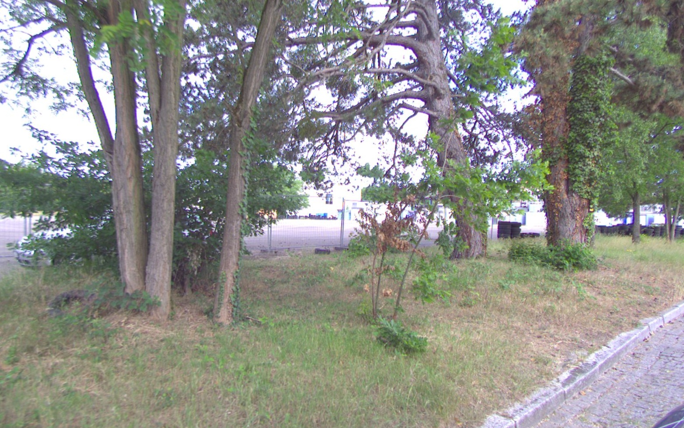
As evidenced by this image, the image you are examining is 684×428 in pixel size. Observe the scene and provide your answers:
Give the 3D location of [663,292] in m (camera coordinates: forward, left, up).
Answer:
(8.63, -6.03, -1.42)

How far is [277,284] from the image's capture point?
25.1 ft

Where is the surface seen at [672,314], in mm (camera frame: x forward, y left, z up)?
(7165, -5140, -1519)

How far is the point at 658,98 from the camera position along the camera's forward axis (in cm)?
1155

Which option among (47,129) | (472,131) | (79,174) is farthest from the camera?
(472,131)

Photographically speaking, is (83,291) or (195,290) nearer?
(83,291)

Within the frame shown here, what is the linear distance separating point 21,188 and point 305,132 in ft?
30.0

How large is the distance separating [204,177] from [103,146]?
141 centimetres

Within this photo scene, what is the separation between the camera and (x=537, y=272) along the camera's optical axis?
29.2ft

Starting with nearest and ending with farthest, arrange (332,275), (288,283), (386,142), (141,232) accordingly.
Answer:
(141,232) → (288,283) → (332,275) → (386,142)

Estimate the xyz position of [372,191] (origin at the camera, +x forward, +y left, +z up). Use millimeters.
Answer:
(4498, -306, 219)

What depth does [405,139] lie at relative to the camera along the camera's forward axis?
59.0ft

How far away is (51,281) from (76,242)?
2.05 feet

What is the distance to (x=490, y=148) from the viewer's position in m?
17.9

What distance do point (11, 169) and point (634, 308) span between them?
914 centimetres

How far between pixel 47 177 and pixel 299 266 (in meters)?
4.95

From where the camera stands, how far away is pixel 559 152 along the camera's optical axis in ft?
35.2

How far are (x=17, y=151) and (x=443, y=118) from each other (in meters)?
5.49

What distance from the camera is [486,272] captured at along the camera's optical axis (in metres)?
7.79

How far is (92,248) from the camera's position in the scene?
229 inches

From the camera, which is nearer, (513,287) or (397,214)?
(397,214)

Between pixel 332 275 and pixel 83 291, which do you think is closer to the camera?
pixel 83 291

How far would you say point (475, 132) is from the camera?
1567 centimetres
